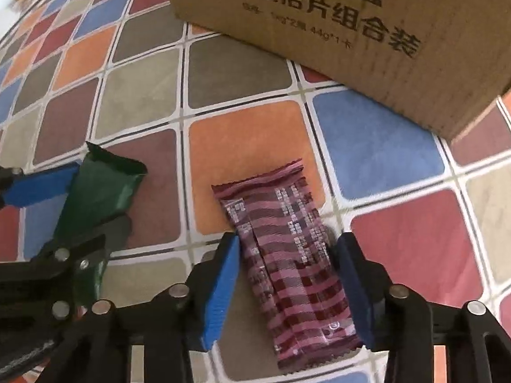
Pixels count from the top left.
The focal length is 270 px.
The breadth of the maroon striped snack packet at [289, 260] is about 1.5 inches.
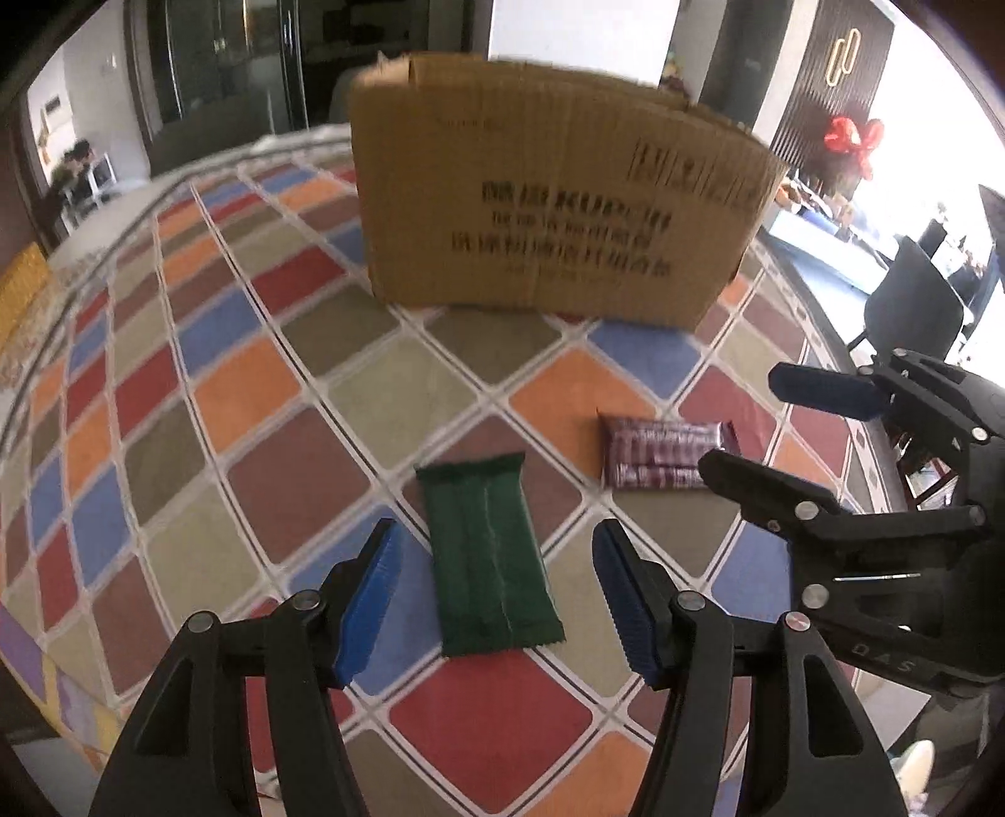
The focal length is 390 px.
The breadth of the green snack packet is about 1.8 inches.
